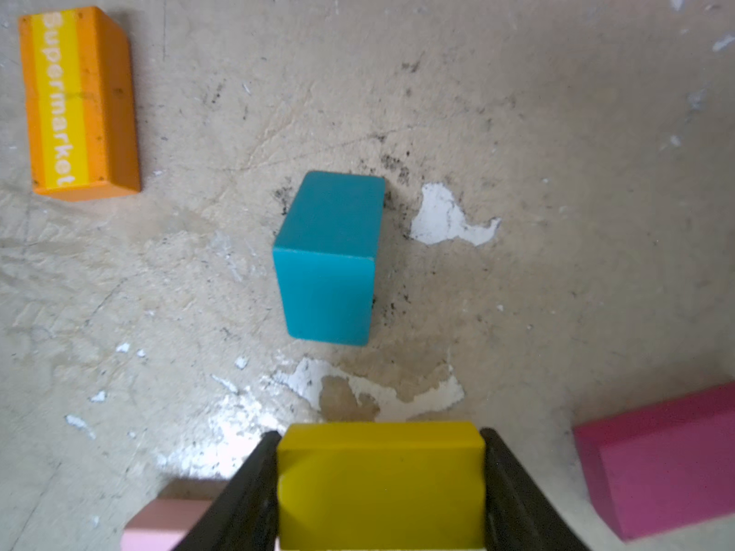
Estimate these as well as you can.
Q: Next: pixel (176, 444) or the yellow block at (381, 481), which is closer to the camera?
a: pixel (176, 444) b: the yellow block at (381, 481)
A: b
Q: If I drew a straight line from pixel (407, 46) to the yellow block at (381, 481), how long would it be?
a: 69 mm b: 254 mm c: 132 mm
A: c
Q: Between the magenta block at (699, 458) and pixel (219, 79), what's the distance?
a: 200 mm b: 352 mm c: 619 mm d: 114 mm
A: a
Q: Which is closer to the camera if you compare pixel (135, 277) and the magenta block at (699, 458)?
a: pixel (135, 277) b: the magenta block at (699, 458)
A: b
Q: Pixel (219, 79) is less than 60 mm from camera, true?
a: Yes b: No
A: b
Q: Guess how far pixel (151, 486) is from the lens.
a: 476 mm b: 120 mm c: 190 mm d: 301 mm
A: b
